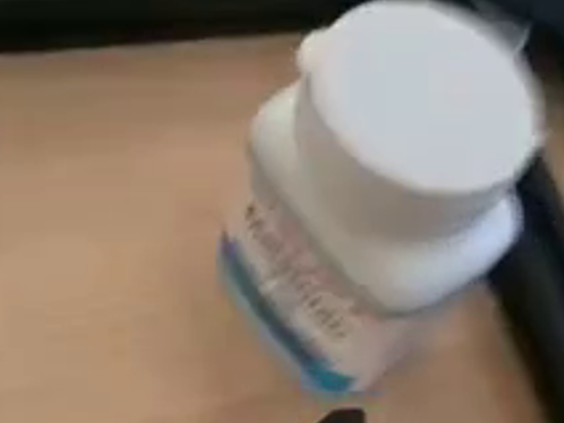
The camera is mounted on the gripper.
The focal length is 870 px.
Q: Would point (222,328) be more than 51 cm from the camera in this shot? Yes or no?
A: no
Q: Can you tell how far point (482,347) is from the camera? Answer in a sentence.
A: It's about 21.6 cm away.
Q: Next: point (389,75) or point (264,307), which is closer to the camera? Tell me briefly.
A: Point (389,75).
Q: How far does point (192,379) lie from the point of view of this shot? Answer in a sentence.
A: Point (192,379) sits about 19.9 cm away.
